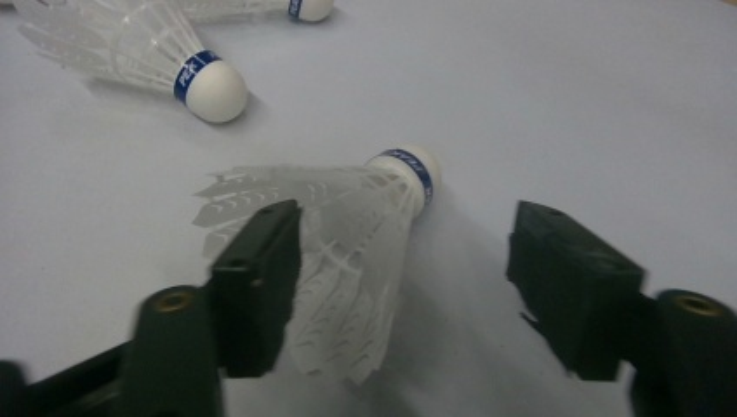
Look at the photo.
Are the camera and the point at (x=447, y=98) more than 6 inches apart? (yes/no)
yes
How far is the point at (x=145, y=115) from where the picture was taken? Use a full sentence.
Along the camera's viewing axis, the point at (x=145, y=115) is 6.7 inches out.
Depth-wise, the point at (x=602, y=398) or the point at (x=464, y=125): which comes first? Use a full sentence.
Measured from the camera, the closer of the point at (x=602, y=398) and the point at (x=464, y=125) is the point at (x=602, y=398).
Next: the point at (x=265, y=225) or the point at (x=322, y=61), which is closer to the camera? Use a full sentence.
The nearer to the camera, of the point at (x=265, y=225) and the point at (x=322, y=61), is the point at (x=265, y=225).
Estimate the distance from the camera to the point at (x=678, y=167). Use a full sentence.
The estimated depth of the point at (x=678, y=167) from the camera is 6.8 inches.
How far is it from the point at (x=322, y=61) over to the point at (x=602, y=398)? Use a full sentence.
Between the point at (x=322, y=61) and the point at (x=602, y=398), the distance is 7.3 inches.
